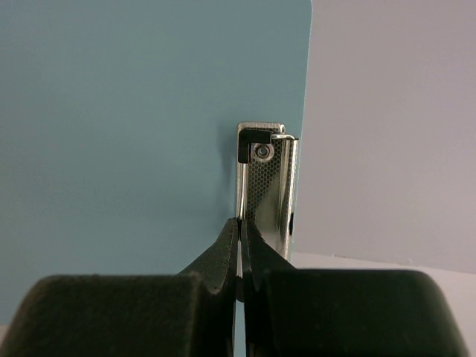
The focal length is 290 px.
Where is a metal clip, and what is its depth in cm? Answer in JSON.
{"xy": [266, 149], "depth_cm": 13.2}
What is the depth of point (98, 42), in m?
0.130
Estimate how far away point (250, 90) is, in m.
0.133
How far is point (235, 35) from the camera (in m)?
0.126
